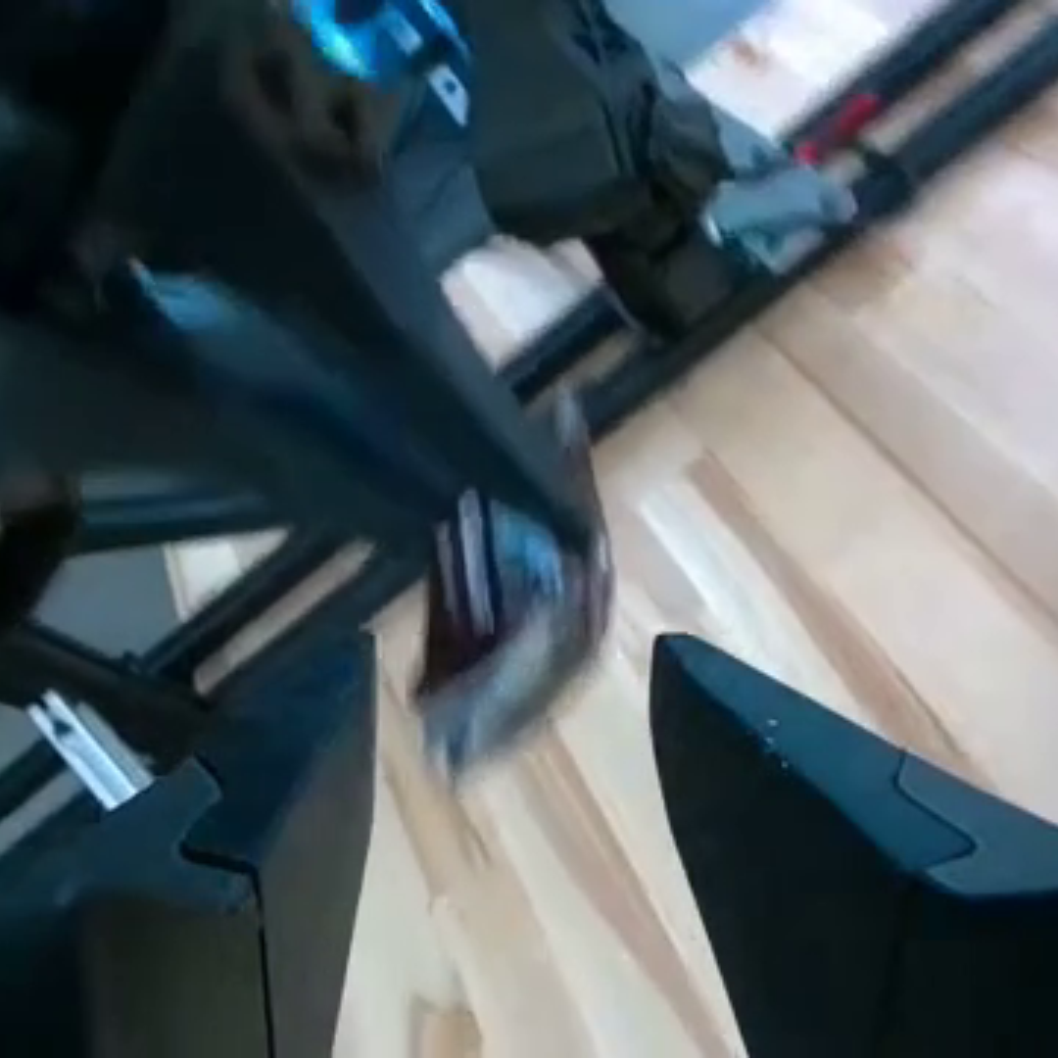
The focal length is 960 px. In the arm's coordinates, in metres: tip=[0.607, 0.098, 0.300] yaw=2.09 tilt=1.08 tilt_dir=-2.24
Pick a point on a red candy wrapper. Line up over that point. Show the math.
Red candy wrapper: at (521, 589)
Going straight down, the gripper lands at: (541, 688)
Gap right in the picture ≈ -0.001 m
Gap up in the picture ≈ 0.013 m
Picture right, in the arm's axes = (cos(yaw), sin(yaw)) = (cos(2.09), sin(2.09)) = (-0.496, 0.868)
Picture up, in the arm's axes = (-sin(yaw), cos(yaw)) = (-0.868, -0.496)
Move = gap right × picture right + gap up × picture up = -0.001 × (-0.496, 0.868) + 0.013 × (-0.868, -0.496) = (-0.011, -0.007) m
New position = tip + move = (0.607, 0.098) + (-0.011, -0.007) = (0.596, 0.091) m
Distance to move = √((-0.011)² + (-0.007)²) = 0.013 m
Lined up before moving (within 0.02 m)? 0.013 < 0.02, so yes
